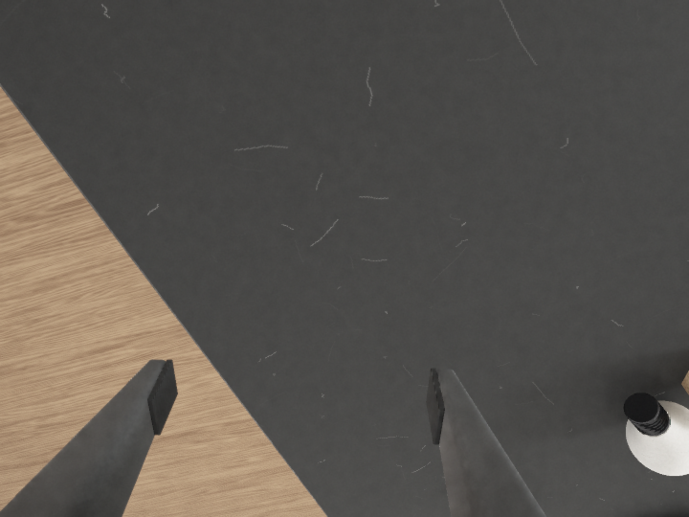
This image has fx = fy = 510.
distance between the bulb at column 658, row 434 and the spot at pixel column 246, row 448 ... 59.0 inches
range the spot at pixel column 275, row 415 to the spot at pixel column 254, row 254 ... 3.7 inches
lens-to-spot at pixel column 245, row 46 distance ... 5.0 inches
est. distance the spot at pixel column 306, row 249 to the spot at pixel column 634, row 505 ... 11.0 inches
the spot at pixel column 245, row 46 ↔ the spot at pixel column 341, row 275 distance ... 3.2 inches
